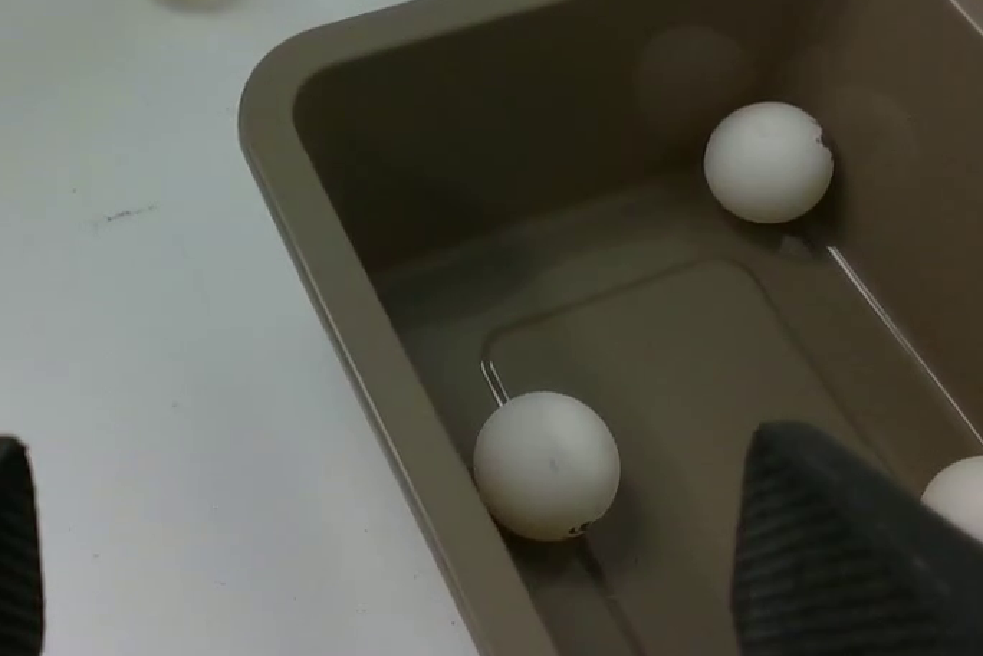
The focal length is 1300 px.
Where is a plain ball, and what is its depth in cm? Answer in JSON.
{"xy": [548, 462], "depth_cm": 34.5}
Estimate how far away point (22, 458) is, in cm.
11.3
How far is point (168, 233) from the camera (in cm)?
41.8
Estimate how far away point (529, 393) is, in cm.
36.6
